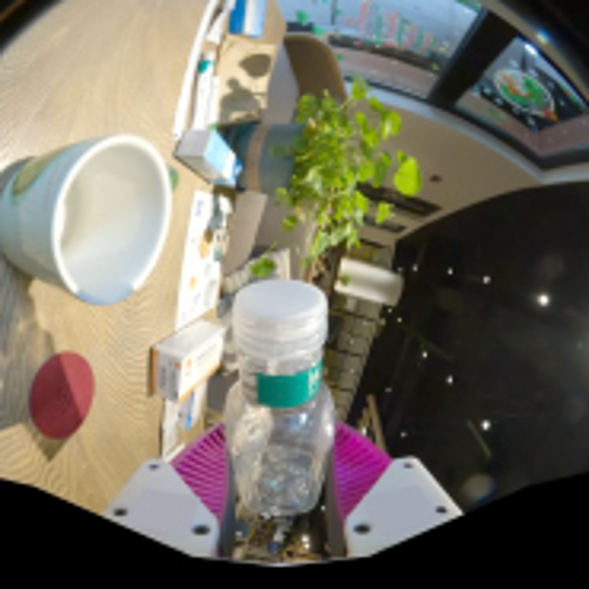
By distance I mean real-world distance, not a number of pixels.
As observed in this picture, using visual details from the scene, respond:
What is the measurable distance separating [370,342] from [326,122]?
246.94 inches

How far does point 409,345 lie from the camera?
4.822m

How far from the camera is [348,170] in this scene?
36.9cm

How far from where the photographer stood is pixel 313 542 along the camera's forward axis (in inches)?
115.16

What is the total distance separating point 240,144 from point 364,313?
6.026 meters

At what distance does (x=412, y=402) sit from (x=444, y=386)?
918 mm

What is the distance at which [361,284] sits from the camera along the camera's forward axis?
5.177 metres

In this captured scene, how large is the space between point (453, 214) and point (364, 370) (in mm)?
4077

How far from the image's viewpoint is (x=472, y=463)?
2.157 metres

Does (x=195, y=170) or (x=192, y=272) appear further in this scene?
(x=192, y=272)

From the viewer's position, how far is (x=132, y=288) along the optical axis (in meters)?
0.136

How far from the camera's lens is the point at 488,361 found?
2.564m

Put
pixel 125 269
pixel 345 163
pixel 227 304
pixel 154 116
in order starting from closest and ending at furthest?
pixel 125 269 → pixel 154 116 → pixel 345 163 → pixel 227 304

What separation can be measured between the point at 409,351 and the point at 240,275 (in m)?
4.411

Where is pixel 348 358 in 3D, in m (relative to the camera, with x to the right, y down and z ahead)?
(1.277, 1.471, 6.325)

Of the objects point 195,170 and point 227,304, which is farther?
point 227,304

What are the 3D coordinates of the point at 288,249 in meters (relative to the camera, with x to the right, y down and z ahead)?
(-0.031, -0.229, 1.415)

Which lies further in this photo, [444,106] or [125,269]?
[444,106]

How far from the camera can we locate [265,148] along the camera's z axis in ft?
1.215

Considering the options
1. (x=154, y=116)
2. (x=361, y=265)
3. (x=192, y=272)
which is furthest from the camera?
(x=361, y=265)

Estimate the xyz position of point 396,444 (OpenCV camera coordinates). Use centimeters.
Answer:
(182.6, 257.2, 413.0)

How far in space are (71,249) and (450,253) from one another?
4764mm

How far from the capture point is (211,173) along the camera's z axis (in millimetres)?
327
